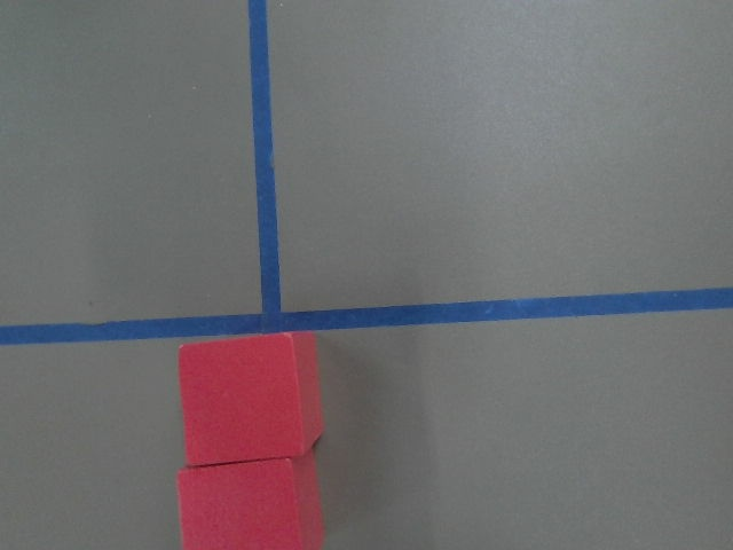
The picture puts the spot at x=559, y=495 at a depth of 0.25 m.
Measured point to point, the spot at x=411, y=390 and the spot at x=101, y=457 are 0.16 m apart.
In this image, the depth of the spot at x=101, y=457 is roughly 0.27 m.
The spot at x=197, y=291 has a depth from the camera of 0.28 m.
